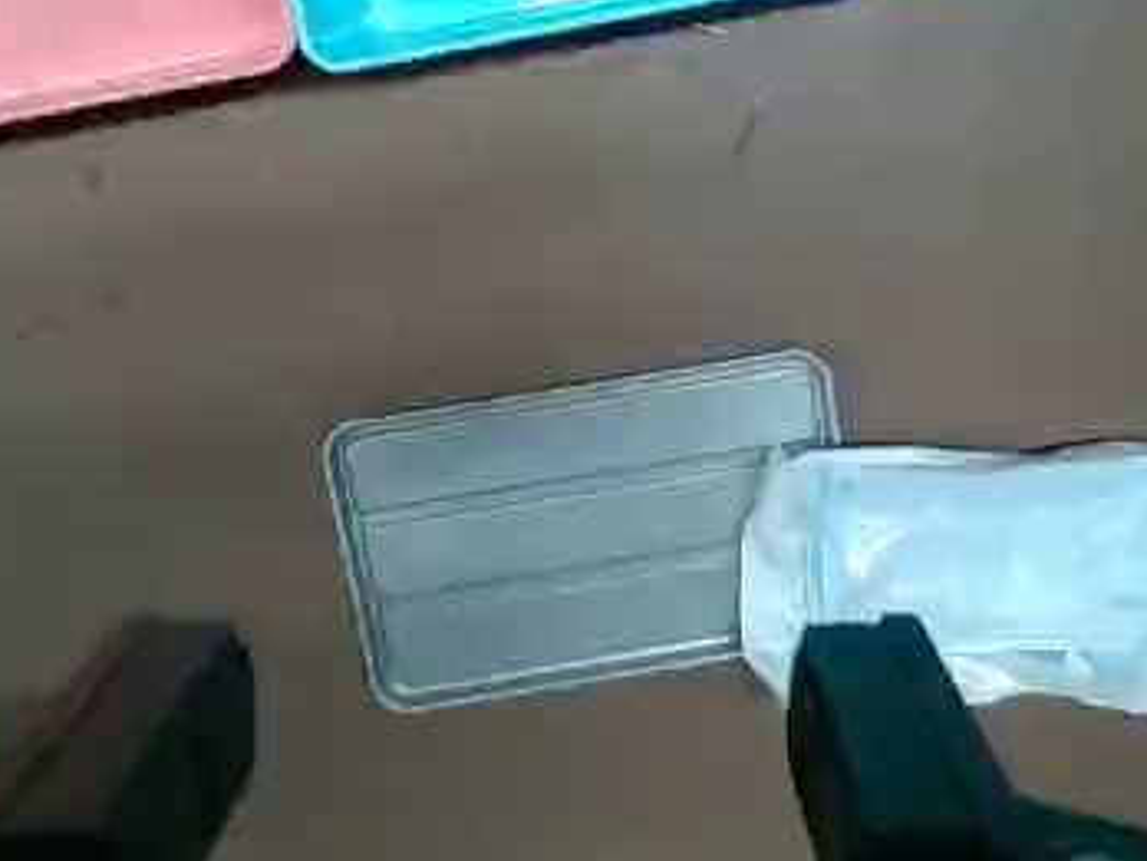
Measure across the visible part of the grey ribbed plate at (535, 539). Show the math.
Physical size ~ 14.3 cm
Edge pixels: (572, 386), (619, 673)
Size in the image = sqrt((619 - 572)**2 + (673 - 386)**2) = 291 px
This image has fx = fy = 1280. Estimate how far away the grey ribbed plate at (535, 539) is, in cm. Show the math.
Depth = focal length * physical size / size in the image = 1280 * 14.3 / 291 = 62.9 cm
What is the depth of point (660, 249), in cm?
58.0
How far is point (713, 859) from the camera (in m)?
0.631
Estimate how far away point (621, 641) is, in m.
0.609
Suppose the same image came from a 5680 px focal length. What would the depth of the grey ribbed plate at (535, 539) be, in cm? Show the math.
Depth = focal length * physical size / size in the image = 5680 * 14.3 / 291 = 279.1 cm
